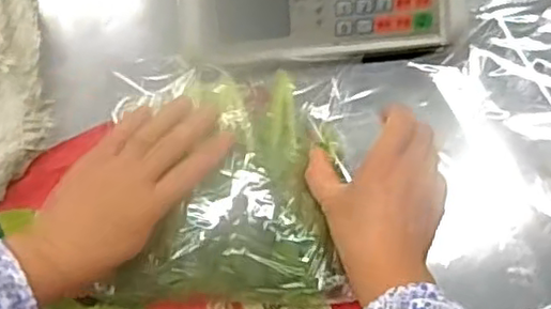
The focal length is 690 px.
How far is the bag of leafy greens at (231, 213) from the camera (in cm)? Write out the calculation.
Edge pixels: (95, 290), (349, 290)
Real size: about 19.8 cm
Size in the image = 349 - 95 = 254 px
Distance = focal length * real size / size in the image = 690 * 19.8 / 254 = 53.8 cm
